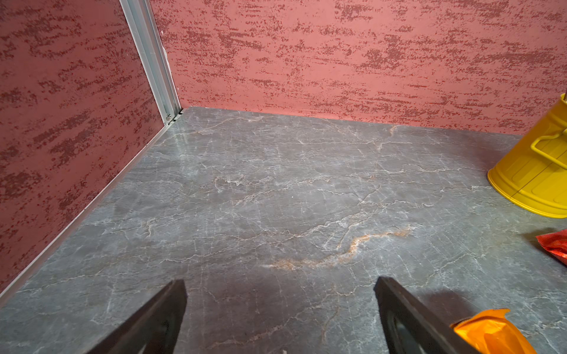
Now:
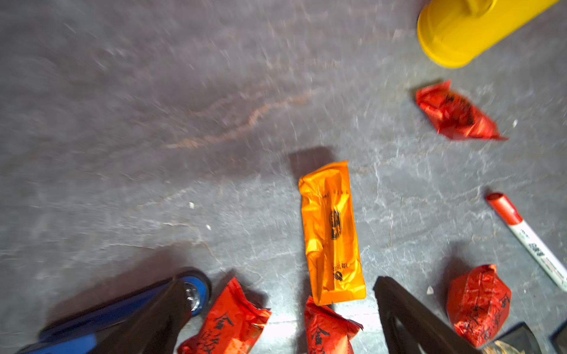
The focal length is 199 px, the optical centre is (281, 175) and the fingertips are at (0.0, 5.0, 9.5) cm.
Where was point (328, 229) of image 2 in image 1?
out of view
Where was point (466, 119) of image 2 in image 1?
out of view
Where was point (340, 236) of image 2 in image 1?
out of view
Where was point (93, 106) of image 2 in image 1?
[201, 219]
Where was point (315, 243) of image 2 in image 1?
out of view
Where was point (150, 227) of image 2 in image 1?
out of view
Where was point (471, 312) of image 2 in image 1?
out of view
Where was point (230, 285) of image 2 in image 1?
out of view
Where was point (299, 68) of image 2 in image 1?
[392, 207]
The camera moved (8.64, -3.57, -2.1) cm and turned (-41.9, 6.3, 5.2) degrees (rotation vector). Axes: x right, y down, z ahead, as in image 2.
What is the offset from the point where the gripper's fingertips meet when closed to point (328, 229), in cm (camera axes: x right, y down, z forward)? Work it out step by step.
In image 1: out of view, so can't triangulate
Estimated depth ≈ 20.6 cm
Right of the camera ≈ 4.9 cm
Down from the camera ≈ 5.3 cm
From the fingertips = (right, down, depth) − fingertips = (4.9, 5.3, 20.6) − (0.0, 5.0, 9.5) = (4.9, 0.3, 11.1) cm
Between the fingers? no
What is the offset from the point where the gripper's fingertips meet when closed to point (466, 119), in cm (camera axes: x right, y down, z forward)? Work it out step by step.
In image 1: out of view, so can't triangulate
Estimated depth ≈ 21.2 cm
Right of the camera ≈ 19.8 cm
Down from the camera ≈ -5.6 cm
From the fingertips = (right, down, depth) − fingertips = (19.8, -5.6, 21.2) − (0.0, 5.0, 9.5) = (19.8, -10.6, 11.7) cm
Between the fingers? no
